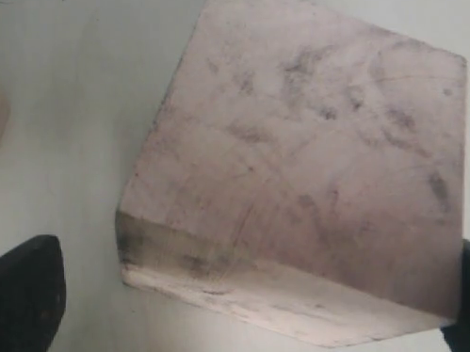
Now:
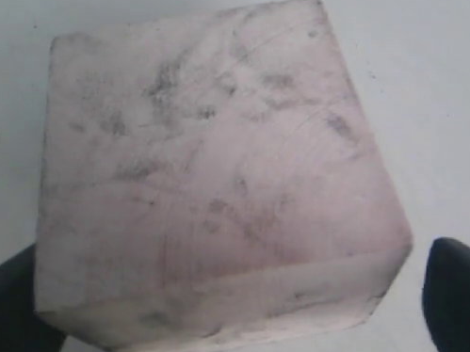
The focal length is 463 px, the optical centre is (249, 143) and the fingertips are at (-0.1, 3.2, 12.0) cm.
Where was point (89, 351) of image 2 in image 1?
[109, 252]
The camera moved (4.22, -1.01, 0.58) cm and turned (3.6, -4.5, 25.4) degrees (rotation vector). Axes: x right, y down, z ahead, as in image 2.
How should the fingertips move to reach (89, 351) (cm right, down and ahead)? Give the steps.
Same point in image 1: (109, 252)
Lens distortion: small
With the camera's turn undone = (109, 252) rotated by (-3.6, 4.5, -25.4) degrees = (211, 323)
Disparity in x = 211 - 89 = 122 px
Pixels from centre = 211 - 249 = -38 px
Depth = (focal length * move right - pixels from centre * move ahead) / disparity = (463 * 4.22 - (-38) * 0.58) / 122 = (1953.86 - (-22.04)) / 122 = 1975.9 / 122 = 16.2 cm
Right of the camera = (x - centre x) * depth / focal length = (89 - 249) * 16.2 / 463 = -5.6 cm
Down from the camera = (y - centre y) * depth / focal length = (351 - 143) * 16.2 / 463 = 7.3 cm
Offset = (right, down, depth) - fingertips = (-5.6, 7.3, 16.2) - (-0.1, 3.2, 12.0) = (-5.5, 4.1, 4.2) cm
Between the fingers? no
